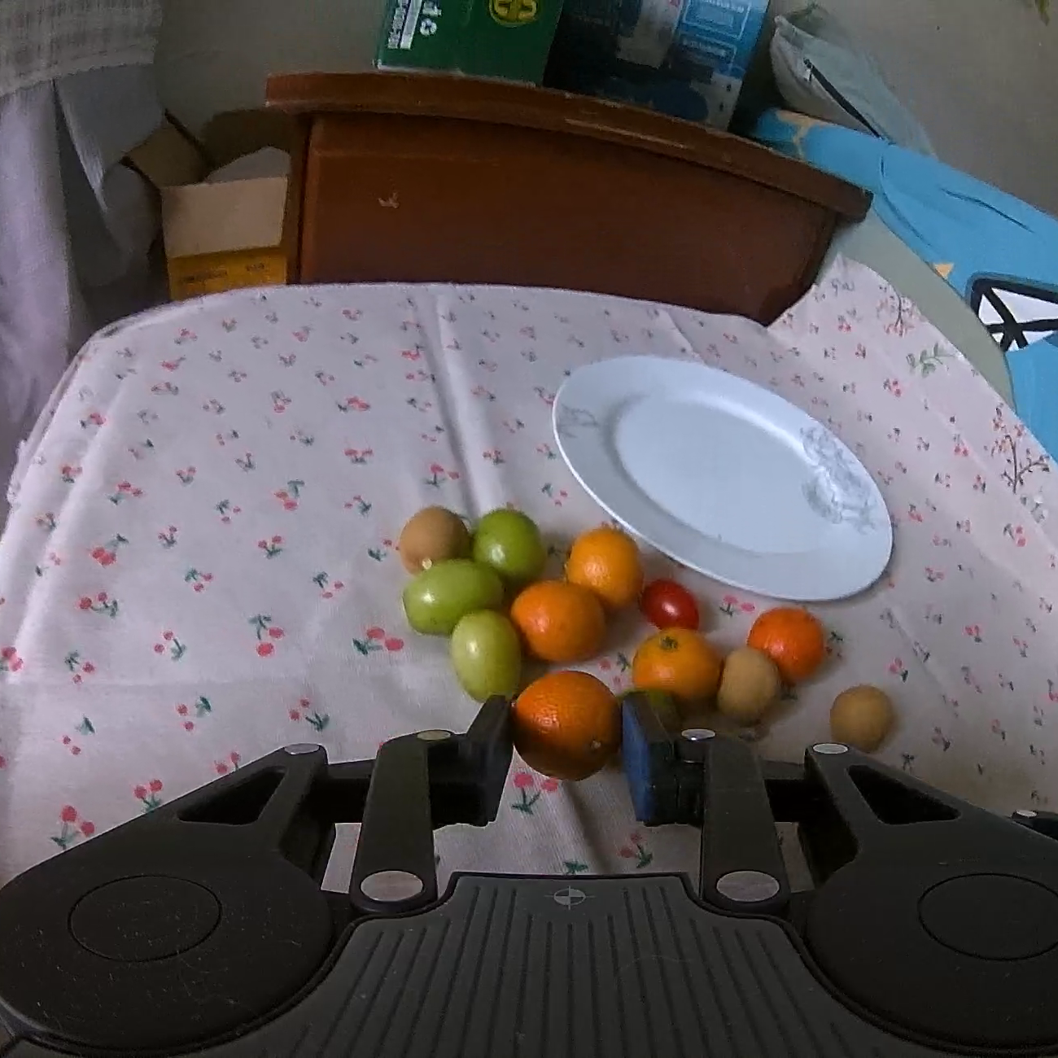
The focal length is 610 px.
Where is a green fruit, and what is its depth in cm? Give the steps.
Position in the image: (450, 589)
Edge pixels: (406, 617), (493, 570)
Span in pixels = sqrt((493 - 406)^2 + (617 - 570)^2) = 99 px
Real span: about 3.5 cm
Distance from the camera = focal length * real span / span in pixels = 610 * 3.5 / 99 = 21.6 cm
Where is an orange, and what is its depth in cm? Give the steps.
Position in the image: (568, 714)
Edge pixels: (566, 671), (566, 780)
Span in pixels = 780 - 671 = 109 px
Real span: about 2.6 cm
Distance from the camera = focal length * real span / span in pixels = 610 * 2.6 / 109 = 14.6 cm
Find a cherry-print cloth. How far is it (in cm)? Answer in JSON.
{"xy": [197, 582], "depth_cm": 20.4}
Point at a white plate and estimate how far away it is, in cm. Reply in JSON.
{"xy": [694, 456], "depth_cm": 33.1}
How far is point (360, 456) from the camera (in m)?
0.28
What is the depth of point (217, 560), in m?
0.21
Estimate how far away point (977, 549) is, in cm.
35.5
